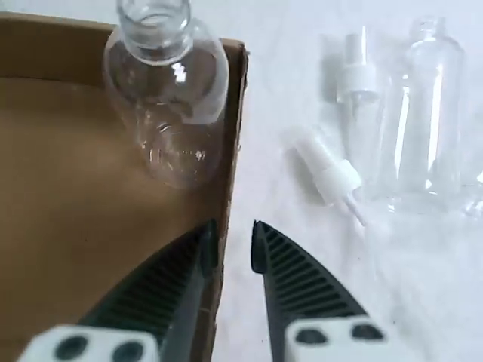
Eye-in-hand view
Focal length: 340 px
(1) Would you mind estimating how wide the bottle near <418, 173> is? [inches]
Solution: The bottle near <418, 173>: about 1.7 inches.
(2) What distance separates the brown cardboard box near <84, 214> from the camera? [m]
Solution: I'd say 0.189 metres.
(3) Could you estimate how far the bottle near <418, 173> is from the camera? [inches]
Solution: Approximately 7.8 inches.
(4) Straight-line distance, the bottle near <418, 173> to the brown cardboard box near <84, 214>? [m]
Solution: Straight line: 0.191 metres.
